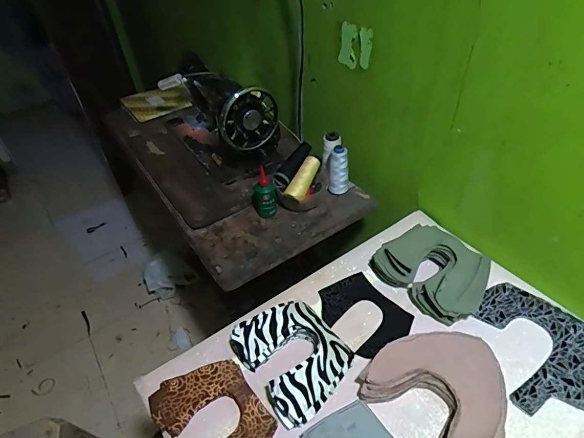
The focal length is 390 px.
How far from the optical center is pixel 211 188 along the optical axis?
912 mm

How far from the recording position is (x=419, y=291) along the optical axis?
0.644m

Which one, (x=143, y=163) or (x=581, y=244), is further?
(x=143, y=163)

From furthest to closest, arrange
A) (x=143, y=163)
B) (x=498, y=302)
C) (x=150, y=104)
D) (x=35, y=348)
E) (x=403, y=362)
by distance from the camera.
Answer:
(x=35, y=348) → (x=150, y=104) → (x=143, y=163) → (x=498, y=302) → (x=403, y=362)

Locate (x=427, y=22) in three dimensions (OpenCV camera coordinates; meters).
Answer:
(0.216, -0.314, 0.620)

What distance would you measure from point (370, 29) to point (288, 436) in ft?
2.238

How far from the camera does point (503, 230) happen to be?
0.660 meters

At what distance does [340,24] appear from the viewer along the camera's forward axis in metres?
0.792

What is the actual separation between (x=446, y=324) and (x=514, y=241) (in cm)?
18.6

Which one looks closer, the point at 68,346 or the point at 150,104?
the point at 150,104

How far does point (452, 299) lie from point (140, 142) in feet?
2.985

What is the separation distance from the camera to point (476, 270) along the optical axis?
0.637 m

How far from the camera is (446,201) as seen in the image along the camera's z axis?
73.9cm

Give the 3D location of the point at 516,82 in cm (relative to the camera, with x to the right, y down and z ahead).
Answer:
(31.1, -18.9, 53.5)

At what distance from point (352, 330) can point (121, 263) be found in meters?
1.456

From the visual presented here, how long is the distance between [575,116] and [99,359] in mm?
1533

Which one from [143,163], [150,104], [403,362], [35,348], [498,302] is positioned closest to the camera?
[403,362]

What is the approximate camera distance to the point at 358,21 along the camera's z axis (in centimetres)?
74.1

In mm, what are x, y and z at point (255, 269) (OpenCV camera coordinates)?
(-71, 97, 747)

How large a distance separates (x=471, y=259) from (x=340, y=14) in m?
0.533

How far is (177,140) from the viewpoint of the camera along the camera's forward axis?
107.5 centimetres

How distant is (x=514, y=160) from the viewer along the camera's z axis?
0.589 m

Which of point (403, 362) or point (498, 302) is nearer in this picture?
point (403, 362)
